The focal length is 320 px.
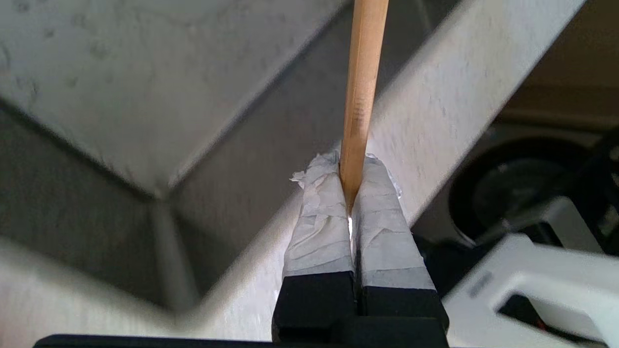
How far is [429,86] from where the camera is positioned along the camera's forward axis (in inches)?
10.17

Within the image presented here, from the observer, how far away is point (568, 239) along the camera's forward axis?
0.41m

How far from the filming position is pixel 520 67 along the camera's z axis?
0.32m

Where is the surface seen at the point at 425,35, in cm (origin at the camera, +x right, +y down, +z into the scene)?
(9.6, -11.4, 26.1)

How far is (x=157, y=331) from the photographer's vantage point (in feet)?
0.66

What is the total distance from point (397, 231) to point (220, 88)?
35.2cm

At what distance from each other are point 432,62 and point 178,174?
0.30 meters

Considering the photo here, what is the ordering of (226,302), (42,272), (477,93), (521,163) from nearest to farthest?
(42,272) < (226,302) < (477,93) < (521,163)

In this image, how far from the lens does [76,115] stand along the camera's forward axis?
33.0 centimetres

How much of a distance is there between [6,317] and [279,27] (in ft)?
1.24

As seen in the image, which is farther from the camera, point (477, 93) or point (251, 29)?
point (251, 29)

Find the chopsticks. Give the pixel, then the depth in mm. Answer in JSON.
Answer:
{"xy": [361, 86], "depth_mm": 91}

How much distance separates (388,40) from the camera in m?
0.29

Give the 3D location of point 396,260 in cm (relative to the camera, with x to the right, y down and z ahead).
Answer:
(2.3, 2.3, 8.4)

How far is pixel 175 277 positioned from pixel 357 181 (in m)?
0.20

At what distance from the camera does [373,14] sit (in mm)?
80

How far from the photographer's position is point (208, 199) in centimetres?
32.9

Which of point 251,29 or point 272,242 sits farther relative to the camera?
point 251,29
